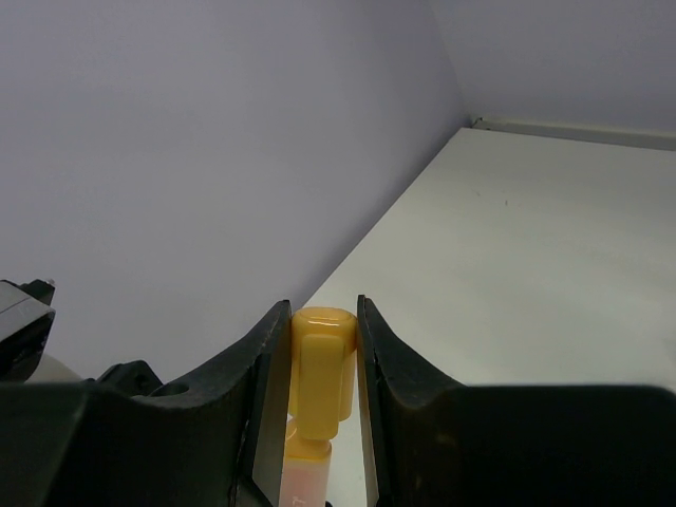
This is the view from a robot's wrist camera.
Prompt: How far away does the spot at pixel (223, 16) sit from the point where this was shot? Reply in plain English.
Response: From the lens, the spot at pixel (223, 16) is about 49.6 cm away.

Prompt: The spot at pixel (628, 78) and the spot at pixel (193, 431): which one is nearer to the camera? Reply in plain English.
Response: In the comparison between the spot at pixel (628, 78) and the spot at pixel (193, 431), the closer to the camera is the spot at pixel (193, 431).

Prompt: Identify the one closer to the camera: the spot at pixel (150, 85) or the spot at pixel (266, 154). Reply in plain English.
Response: Checking the spot at pixel (150, 85) against the spot at pixel (266, 154), the one with less depth is the spot at pixel (150, 85).

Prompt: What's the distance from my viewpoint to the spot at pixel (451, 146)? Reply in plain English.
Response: The spot at pixel (451, 146) sits 74.0 cm from the camera.

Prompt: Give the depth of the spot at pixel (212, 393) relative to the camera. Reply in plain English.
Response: From where the picture was taken, the spot at pixel (212, 393) is about 7.1 cm away.

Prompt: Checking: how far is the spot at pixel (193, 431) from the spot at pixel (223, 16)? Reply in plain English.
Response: distance from the spot at pixel (193, 431) to the spot at pixel (223, 16) is roughly 55.8 cm

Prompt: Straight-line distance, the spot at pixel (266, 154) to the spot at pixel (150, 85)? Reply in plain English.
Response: distance from the spot at pixel (266, 154) to the spot at pixel (150, 85) is roughly 16.7 cm

